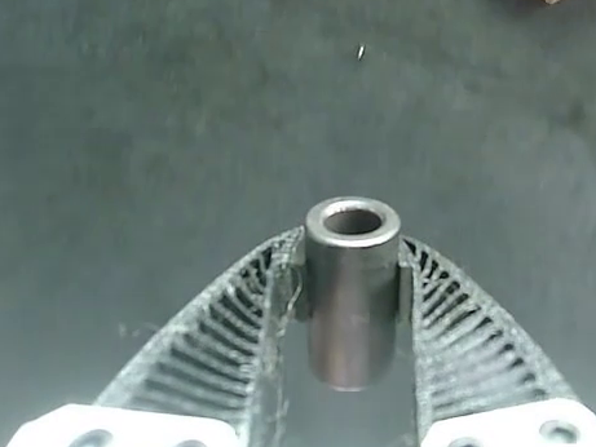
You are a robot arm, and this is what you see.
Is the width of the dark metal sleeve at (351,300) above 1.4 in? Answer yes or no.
No.
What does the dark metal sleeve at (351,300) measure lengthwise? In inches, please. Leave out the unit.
1.7
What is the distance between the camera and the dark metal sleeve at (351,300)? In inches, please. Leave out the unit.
4.7
